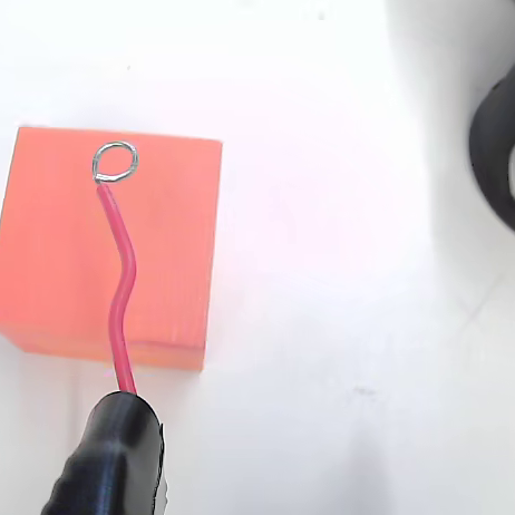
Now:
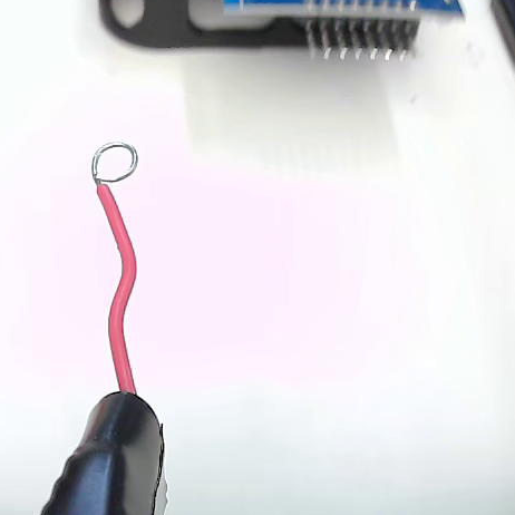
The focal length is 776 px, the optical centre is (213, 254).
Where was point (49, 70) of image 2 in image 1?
[399, 245]
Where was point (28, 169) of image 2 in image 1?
[379, 439]
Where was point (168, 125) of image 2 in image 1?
out of view
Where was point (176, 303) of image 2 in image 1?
out of view
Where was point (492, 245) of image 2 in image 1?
out of view
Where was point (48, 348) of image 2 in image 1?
out of view
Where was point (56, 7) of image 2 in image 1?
[392, 109]
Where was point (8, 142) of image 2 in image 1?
[345, 381]
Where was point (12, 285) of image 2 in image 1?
out of view
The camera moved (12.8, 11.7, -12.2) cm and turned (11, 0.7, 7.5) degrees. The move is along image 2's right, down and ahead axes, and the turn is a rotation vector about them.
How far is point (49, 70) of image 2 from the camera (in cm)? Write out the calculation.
Match in image 1: (399, 245)
Lens distortion: too large to triangulate
Depth by eye ≈ 33.8 cm
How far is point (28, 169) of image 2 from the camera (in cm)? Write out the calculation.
Match in image 1: (379, 439)
Lens distortion: too large to triangulate
Depth by eye ≈ 31.1 cm
